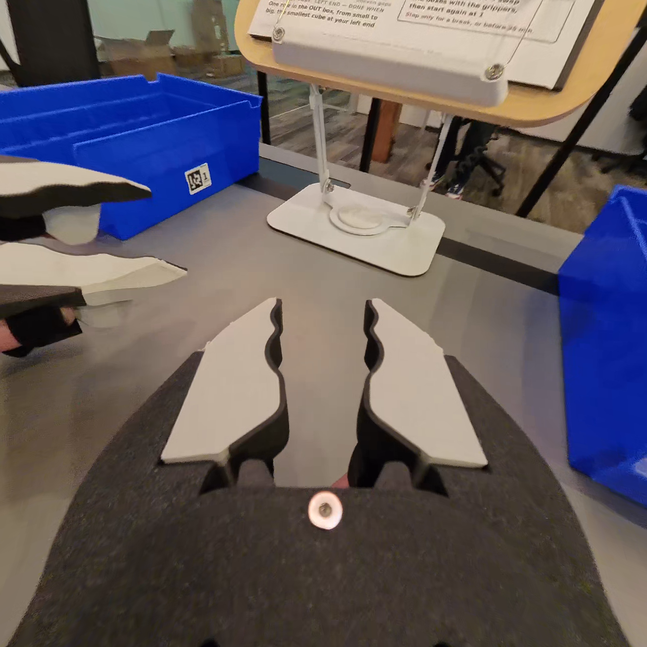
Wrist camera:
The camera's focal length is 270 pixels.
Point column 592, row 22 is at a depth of 7.9 inches.
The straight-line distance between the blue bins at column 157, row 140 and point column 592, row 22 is 15.5 inches.
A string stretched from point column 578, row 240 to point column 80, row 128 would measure 29.4 inches.
